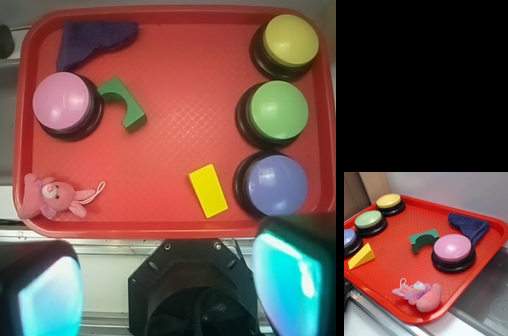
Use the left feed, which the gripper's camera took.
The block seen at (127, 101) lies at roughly 27.2 cm from the camera.
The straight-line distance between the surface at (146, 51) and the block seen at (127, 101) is 8.9 cm.
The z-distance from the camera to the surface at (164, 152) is 29.7 cm.
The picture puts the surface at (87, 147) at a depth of 29.7 cm.
